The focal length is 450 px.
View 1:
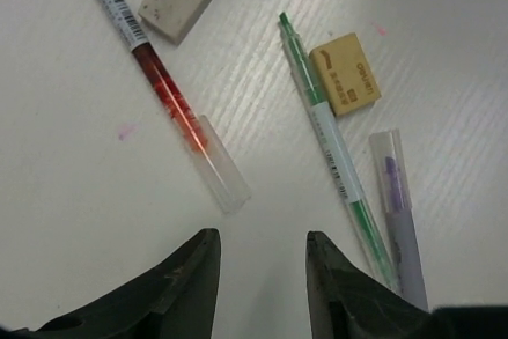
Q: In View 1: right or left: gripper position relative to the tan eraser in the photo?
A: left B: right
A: A: left
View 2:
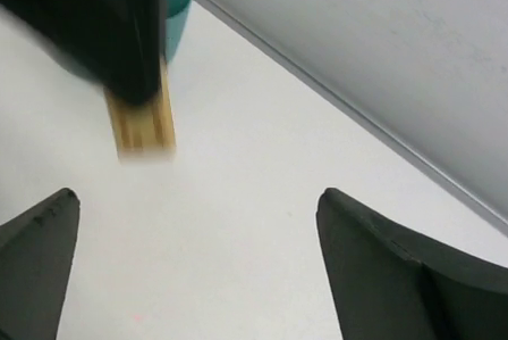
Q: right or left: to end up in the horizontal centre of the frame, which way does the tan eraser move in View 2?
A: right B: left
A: A: right
